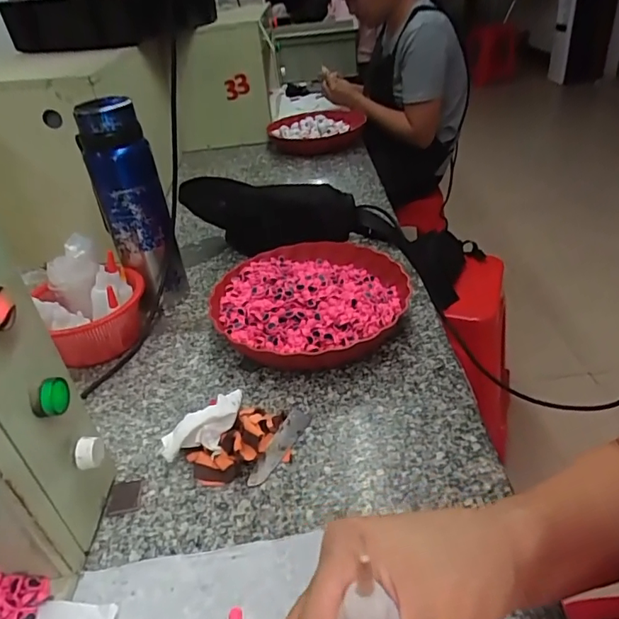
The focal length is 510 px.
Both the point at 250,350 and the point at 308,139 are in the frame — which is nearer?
the point at 250,350

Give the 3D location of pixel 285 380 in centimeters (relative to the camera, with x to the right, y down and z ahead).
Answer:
(-2.8, 8.0, 57.5)

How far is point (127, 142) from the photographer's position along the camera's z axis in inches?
23.66

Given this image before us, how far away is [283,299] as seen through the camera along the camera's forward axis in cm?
61.0

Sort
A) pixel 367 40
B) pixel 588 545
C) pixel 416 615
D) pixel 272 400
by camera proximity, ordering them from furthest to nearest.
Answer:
pixel 367 40 > pixel 272 400 > pixel 588 545 > pixel 416 615

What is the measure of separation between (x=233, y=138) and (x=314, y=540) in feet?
5.65

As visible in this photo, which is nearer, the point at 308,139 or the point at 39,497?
the point at 39,497

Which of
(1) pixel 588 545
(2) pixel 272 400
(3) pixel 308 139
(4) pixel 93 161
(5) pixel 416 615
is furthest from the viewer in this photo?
(3) pixel 308 139

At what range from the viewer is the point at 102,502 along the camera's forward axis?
0.46m

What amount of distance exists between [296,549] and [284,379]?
0.20m

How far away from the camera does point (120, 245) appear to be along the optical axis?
2.204 feet

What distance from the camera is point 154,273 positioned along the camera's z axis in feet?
2.28

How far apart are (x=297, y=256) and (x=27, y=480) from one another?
1.521 ft

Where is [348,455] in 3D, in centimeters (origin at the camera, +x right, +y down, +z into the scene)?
(3.7, 13.8, 47.9)

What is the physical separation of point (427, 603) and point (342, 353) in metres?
0.36

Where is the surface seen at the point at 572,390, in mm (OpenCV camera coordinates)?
(794, 245, 1537)

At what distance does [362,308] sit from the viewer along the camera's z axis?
23.81 inches

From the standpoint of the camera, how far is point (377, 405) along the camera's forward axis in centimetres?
52.9

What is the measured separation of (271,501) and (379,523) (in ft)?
0.82

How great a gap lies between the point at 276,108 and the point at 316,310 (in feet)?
4.61

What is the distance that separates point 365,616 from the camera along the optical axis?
6.84 inches

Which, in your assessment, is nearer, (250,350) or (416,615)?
(416,615)

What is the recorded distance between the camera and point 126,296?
0.65 meters
